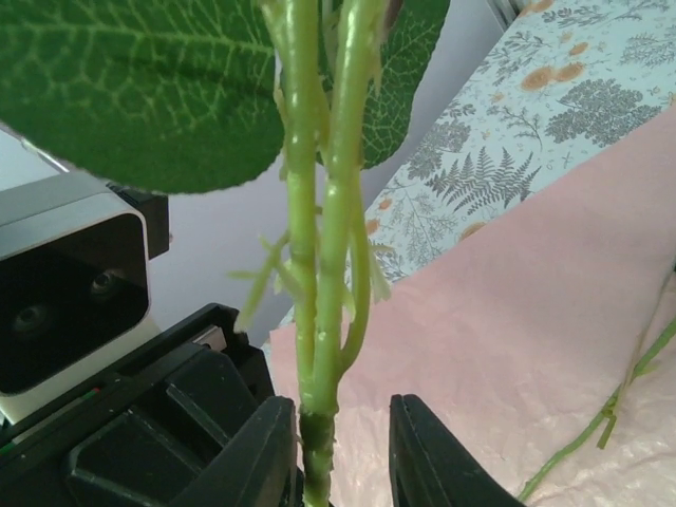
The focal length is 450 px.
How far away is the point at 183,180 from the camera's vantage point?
0.183ft

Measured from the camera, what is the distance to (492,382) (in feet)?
1.308

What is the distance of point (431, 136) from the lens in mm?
661

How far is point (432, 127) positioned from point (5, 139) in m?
0.532

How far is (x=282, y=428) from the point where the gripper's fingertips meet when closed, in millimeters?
20

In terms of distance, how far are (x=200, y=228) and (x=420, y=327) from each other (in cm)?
31.5

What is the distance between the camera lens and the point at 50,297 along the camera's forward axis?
0.347ft

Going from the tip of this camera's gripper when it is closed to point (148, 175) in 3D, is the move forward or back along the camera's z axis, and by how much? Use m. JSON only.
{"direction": "back", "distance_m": 0.042}

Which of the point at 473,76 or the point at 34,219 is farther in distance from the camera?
the point at 473,76

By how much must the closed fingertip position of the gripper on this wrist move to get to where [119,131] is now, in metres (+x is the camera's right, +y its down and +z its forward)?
(-0.026, -0.048, -0.046)

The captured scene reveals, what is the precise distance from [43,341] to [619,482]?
0.352 meters

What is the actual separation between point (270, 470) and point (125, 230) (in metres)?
0.073

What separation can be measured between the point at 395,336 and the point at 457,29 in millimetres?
480

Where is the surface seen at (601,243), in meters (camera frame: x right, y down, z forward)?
(0.235, -0.009, 0.401)

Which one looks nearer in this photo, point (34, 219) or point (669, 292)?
point (34, 219)

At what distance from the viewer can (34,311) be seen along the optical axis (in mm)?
104

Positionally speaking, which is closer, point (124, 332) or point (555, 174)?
point (124, 332)

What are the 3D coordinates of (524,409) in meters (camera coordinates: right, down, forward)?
(0.153, 0.128, 0.368)

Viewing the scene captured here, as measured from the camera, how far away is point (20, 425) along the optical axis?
12.4 cm

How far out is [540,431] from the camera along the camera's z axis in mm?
351

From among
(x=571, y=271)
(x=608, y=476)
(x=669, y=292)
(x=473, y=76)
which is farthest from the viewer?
(x=473, y=76)

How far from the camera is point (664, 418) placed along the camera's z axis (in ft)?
0.996

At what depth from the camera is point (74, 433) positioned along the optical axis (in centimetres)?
12.0

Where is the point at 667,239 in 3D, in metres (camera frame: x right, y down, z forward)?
(0.268, -0.012, 0.364)

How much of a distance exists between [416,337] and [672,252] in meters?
0.239

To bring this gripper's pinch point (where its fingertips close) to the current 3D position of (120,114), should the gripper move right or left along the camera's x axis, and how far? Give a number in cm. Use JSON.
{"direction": "left", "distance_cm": 2.6}

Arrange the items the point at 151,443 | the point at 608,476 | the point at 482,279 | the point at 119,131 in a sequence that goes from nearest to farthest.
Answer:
1. the point at 119,131
2. the point at 151,443
3. the point at 608,476
4. the point at 482,279
